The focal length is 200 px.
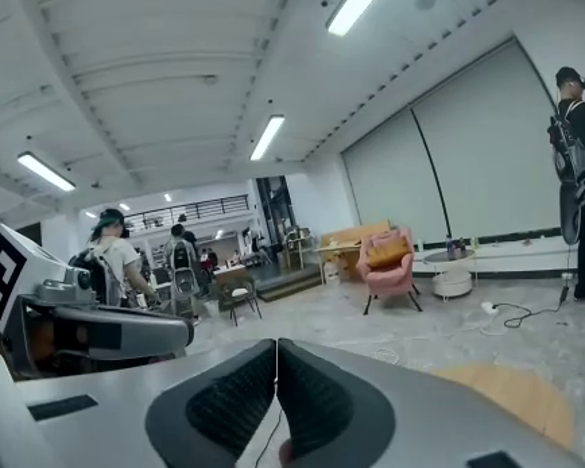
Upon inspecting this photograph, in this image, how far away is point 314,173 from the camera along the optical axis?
17.162 feet

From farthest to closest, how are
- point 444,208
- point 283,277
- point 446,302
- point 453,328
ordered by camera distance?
point 283,277 > point 444,208 > point 446,302 > point 453,328

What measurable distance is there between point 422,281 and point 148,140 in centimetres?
479.6

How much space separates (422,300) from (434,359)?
1211mm

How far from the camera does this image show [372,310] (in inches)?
94.60

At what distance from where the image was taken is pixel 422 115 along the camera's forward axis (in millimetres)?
2694

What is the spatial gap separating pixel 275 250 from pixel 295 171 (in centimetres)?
228.3

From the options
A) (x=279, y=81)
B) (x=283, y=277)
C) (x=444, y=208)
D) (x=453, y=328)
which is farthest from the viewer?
(x=283, y=277)

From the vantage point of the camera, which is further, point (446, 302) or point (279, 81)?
point (279, 81)

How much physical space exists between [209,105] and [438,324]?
3683mm

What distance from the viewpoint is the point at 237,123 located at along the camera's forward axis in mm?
2988

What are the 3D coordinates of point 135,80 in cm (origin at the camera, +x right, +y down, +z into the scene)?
(-163.8, -166.7, 151.8)

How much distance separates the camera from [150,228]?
4.978 metres

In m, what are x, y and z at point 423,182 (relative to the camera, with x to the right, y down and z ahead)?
(2.144, -0.837, 3.000)

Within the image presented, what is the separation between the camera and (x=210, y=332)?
2.814 metres

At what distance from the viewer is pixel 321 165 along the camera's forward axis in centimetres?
490.7

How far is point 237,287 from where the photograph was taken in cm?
337.0

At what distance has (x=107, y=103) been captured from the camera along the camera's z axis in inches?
62.43

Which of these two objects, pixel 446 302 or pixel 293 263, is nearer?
pixel 446 302

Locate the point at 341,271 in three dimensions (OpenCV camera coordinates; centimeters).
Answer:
(105.4, 80.2, 426.3)

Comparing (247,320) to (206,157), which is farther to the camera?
(206,157)

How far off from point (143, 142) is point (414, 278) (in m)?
4.879

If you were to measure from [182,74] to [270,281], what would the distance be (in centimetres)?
415.9
